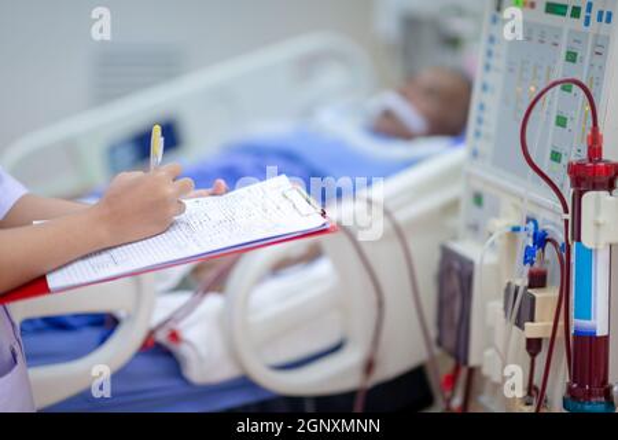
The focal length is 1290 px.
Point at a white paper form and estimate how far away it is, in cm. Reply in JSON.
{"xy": [203, 234], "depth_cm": 134.8}
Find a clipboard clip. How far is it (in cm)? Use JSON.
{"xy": [302, 201], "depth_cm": 139.6}
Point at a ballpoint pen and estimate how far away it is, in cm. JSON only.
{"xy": [155, 147], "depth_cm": 137.6}
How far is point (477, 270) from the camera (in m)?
1.604
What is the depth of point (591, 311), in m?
1.363
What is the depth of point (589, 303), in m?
1.362
